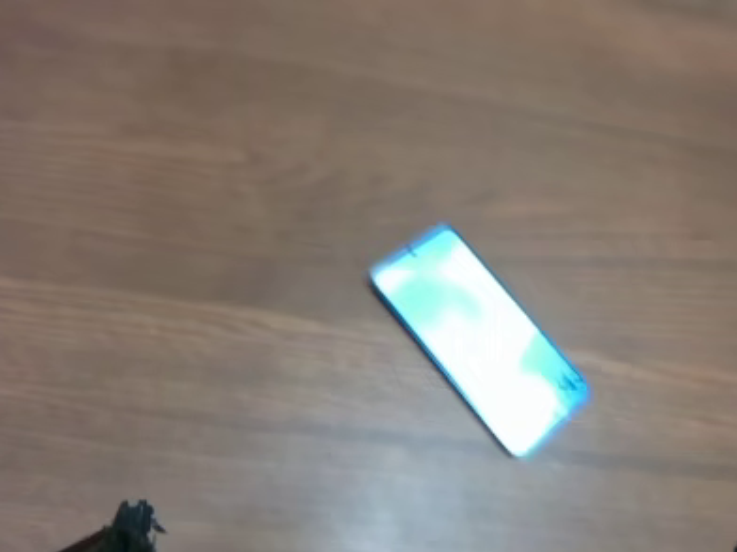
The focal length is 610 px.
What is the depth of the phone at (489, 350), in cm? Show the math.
True size ≈ 16.2 cm
Edge pixels: (401, 250), (556, 426)
Size in pixels = √((556 - 401)² + (426 - 250)²) = 235 px
Distance = focal length · true size / size in pixels = 610 · 16.2 / 235 = 42.1 cm
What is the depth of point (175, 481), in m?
0.356
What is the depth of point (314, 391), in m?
0.391
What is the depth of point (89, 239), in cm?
39.3
